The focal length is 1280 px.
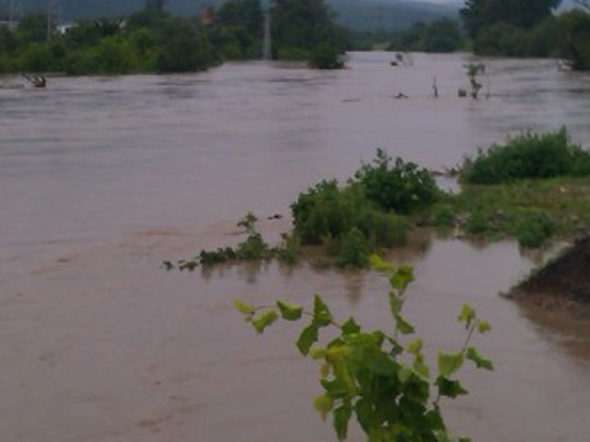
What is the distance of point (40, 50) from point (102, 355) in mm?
62318

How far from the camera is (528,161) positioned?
59.4 feet

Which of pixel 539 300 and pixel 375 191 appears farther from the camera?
pixel 375 191

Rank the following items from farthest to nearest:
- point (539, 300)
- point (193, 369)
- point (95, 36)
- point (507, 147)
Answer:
1. point (95, 36)
2. point (507, 147)
3. point (539, 300)
4. point (193, 369)

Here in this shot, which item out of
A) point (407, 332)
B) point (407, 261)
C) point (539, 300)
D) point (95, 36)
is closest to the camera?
point (407, 332)

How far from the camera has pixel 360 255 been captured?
12453 millimetres

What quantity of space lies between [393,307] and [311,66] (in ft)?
247

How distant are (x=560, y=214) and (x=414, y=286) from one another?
11.1 ft

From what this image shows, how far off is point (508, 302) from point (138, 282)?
3.46m

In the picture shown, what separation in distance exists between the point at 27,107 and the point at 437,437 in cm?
3712

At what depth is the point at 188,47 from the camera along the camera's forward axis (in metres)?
71.3

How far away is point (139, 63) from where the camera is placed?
70.8 m

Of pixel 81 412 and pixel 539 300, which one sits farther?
pixel 539 300

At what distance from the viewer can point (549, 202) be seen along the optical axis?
15.5 metres

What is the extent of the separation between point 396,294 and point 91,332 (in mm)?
7044

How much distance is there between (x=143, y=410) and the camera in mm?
7990

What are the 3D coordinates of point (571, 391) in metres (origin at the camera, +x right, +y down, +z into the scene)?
(1.77, 1.09, 8.37)

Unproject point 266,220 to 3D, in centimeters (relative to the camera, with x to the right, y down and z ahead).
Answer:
(-35, -1, 1544)

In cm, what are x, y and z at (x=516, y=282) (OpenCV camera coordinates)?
(196, 54, 1150)

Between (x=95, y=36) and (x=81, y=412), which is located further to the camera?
(x=95, y=36)

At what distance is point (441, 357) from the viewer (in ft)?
10.1

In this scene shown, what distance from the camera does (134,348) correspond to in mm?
9514

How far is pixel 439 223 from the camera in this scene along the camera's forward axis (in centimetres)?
1456
